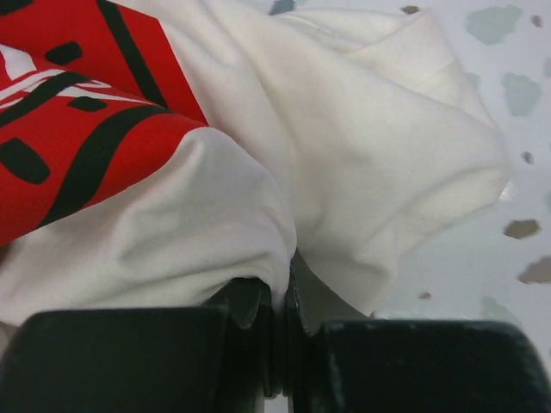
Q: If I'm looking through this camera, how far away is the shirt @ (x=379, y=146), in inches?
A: 5.4 in
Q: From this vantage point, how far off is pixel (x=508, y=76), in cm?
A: 14.0 cm
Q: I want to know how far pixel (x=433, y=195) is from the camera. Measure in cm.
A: 13.8 cm
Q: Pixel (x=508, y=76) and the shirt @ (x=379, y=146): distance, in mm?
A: 64 mm
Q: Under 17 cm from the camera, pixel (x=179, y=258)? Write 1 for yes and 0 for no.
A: 1
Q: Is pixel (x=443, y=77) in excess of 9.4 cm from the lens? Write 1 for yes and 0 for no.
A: 1
